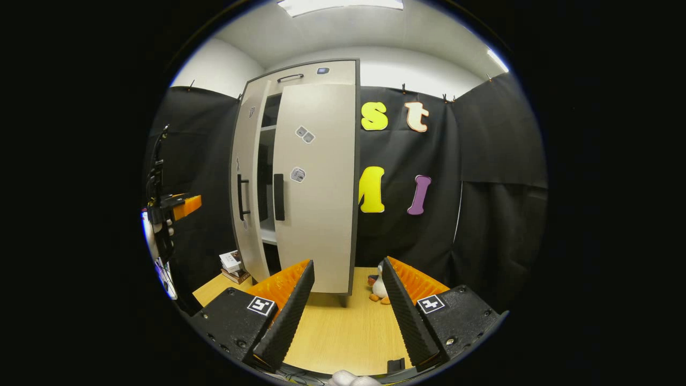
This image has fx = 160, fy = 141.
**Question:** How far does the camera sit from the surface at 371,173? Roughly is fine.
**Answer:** 88 centimetres

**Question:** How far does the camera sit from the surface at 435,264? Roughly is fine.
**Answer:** 94 centimetres

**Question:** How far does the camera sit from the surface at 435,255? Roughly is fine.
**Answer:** 93 centimetres

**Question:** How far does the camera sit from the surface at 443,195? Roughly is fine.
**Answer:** 86 centimetres

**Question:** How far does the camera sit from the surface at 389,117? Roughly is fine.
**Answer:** 79 centimetres

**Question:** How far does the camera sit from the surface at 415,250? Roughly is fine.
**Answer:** 94 centimetres

